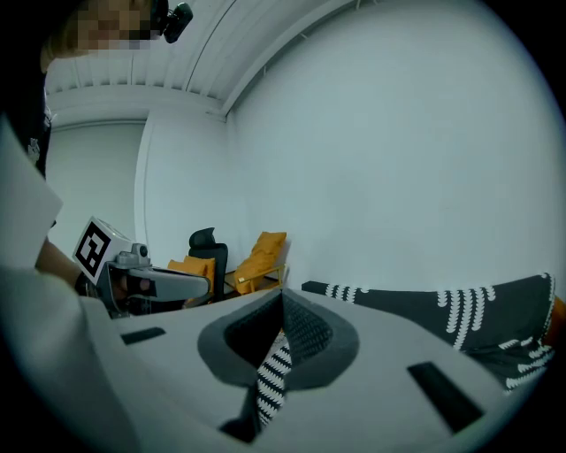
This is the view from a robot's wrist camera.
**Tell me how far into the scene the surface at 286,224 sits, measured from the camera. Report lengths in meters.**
0.960 meters

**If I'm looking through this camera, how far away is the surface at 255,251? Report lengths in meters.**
0.923 meters

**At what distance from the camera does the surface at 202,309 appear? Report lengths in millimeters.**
62 millimeters

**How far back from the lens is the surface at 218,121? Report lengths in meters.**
1.361 meters

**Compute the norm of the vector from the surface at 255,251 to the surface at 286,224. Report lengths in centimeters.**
29.5 centimeters

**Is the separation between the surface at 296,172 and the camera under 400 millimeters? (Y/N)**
N

